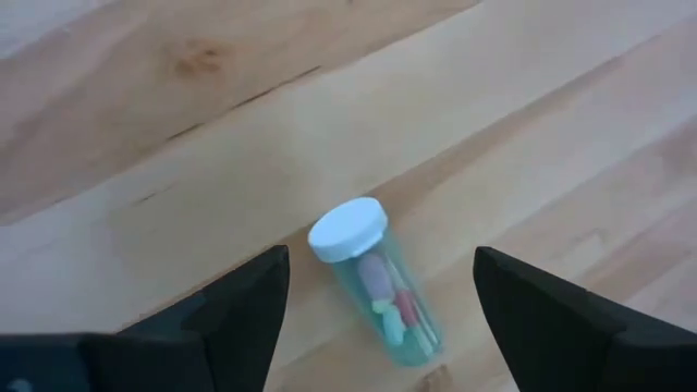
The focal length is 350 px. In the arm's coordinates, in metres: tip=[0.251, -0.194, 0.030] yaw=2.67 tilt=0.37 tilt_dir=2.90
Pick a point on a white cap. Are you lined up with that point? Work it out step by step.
White cap: at (346, 228)
Spot straight below the gripper: (354, 233)
Error right in the picture ≈ -0.009 m
Error up in the picture ≈ 0.009 m
Picture right, in the arm's axes = (cos(yaw), sin(yaw)) = (cos(2.67), sin(2.67)) = (-0.891, 0.454)
Picture up, in the arm's axes = (-sin(yaw), cos(yaw)) = (-0.454, -0.891)
Move = error right × picture right + error up × picture up = -0.009 × (-0.891, 0.454) + 0.009 × (-0.454, -0.891) = (0.004, -0.012) m
New position = tip + move = (0.251, -0.194) + (0.004, -0.012) = (0.255, -0.206) m
Distance to move = √(0.004² + (-0.012)²) = 0.013 m
Lined up (within 0.02 m)? 0.013 < 0.02, so yes
